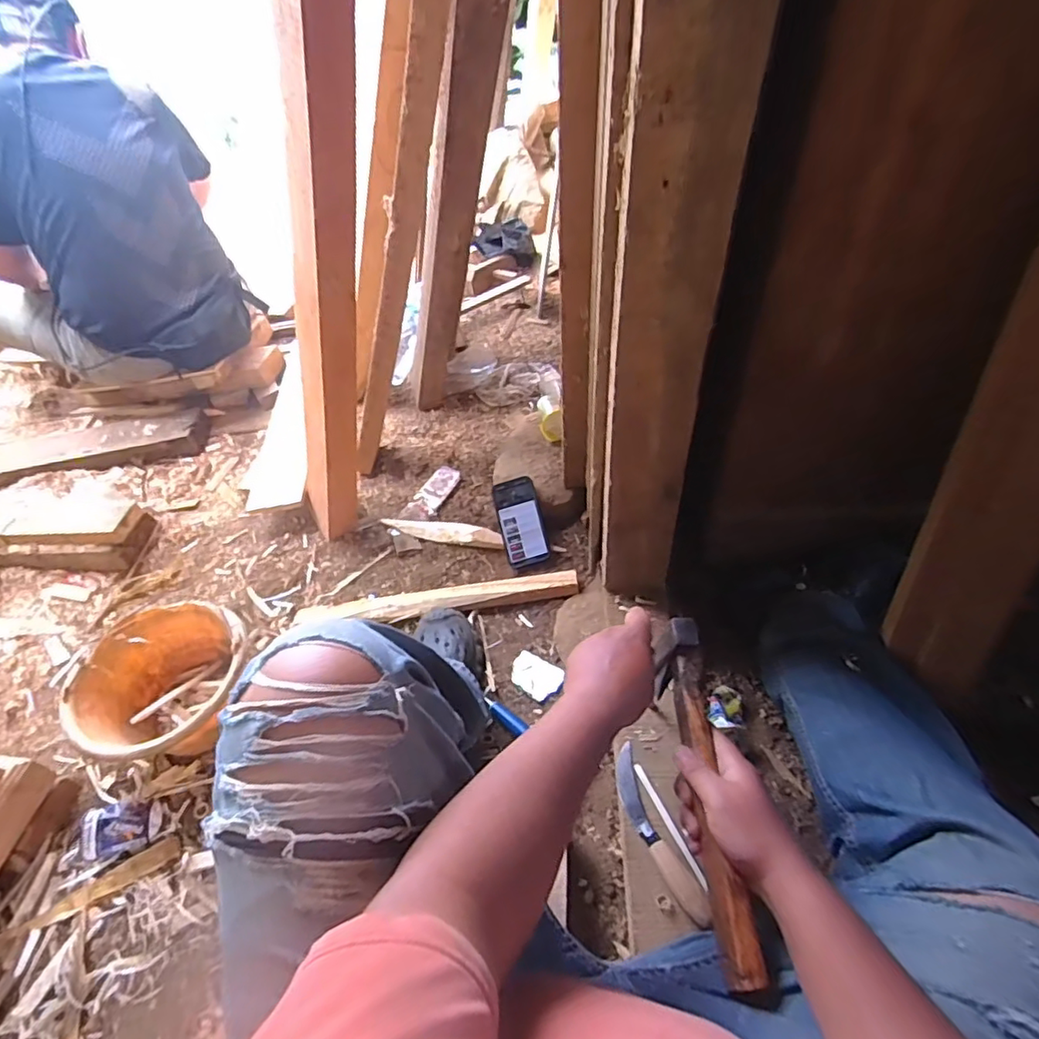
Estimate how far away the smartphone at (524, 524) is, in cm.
110.8
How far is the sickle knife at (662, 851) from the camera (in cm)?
68.9
